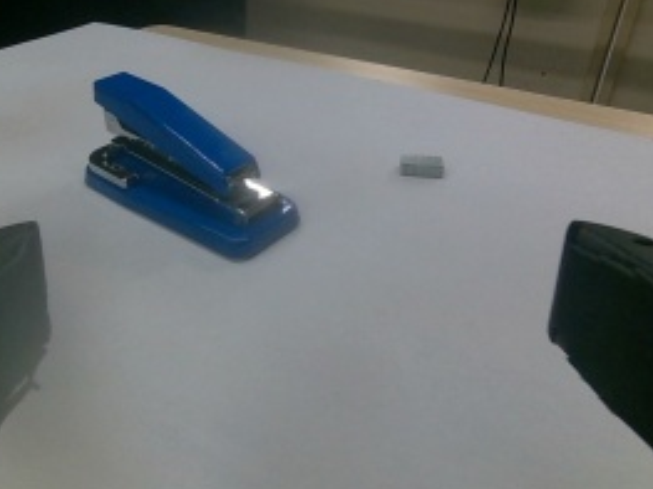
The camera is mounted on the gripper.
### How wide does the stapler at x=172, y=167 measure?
5.5 cm.

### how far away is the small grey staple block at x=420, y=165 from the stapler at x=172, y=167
14.3 cm.

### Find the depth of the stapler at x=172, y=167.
28.8 cm.

